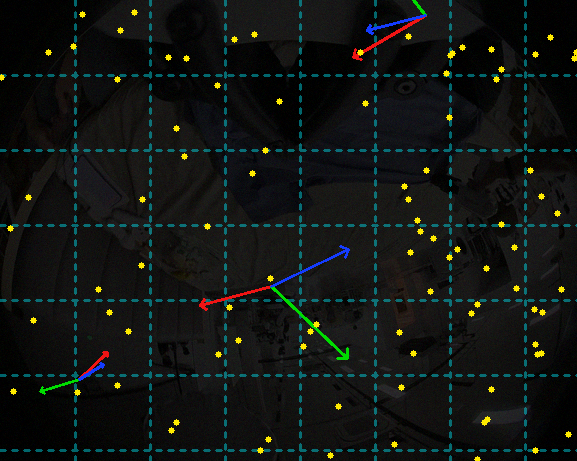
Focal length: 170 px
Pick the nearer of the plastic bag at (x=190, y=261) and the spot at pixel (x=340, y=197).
the spot at pixel (x=340, y=197)
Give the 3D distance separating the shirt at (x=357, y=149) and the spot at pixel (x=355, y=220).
~296 millimeters
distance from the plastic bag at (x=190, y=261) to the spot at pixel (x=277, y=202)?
~384 millimeters
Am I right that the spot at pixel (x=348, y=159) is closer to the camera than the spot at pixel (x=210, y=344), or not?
yes
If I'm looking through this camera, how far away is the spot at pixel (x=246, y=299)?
~3874 millimeters
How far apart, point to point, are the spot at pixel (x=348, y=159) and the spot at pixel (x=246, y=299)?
~4153 millimeters
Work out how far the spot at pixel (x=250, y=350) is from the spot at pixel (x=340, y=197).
~5934 millimeters
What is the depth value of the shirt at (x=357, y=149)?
~311 millimeters
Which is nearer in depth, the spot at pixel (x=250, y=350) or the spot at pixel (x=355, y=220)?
the spot at pixel (x=355, y=220)
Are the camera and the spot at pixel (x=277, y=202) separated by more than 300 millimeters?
yes
